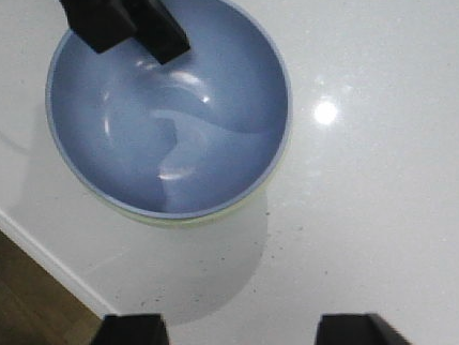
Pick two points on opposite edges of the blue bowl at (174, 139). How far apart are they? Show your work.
Real size ≈ 13.5 cm
Edges: (67, 162), (276, 51)
Apparent size = sqrt((276 - 67)^2 + (162 - 51)^2) = 237 px
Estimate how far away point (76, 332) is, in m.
1.01
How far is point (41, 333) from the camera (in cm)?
100.7
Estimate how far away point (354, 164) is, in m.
0.36
